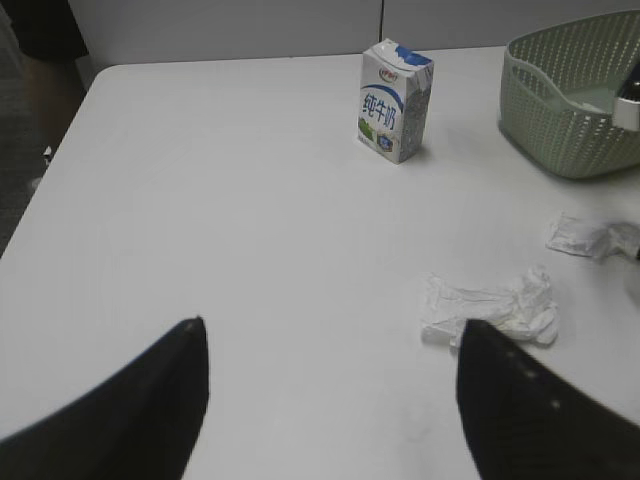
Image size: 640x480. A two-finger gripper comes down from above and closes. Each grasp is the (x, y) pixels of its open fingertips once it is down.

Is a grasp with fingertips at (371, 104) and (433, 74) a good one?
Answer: Yes

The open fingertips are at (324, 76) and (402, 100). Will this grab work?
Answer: No

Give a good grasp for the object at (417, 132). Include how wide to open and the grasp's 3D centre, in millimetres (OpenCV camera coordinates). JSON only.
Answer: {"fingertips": [[354, 74], [437, 96]], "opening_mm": 89, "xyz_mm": [71, -140, 490]}

